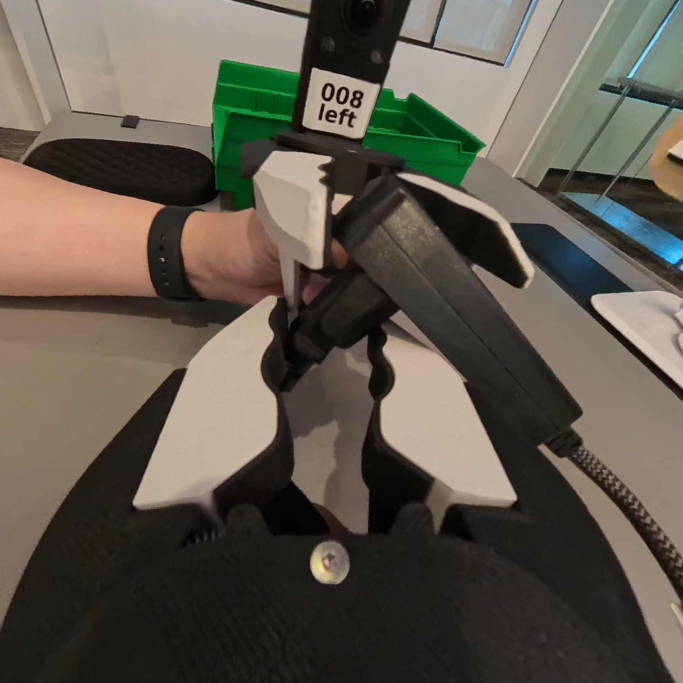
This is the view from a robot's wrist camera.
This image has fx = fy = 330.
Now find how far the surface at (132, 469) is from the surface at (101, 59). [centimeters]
289.2 centimeters
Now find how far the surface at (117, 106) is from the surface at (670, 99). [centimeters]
445.6 centimeters
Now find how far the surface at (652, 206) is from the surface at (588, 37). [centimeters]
198.9 centimeters
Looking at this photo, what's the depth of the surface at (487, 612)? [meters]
0.047 meters
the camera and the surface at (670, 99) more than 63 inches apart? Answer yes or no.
Yes
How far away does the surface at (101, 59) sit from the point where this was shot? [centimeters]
191.3 centimeters
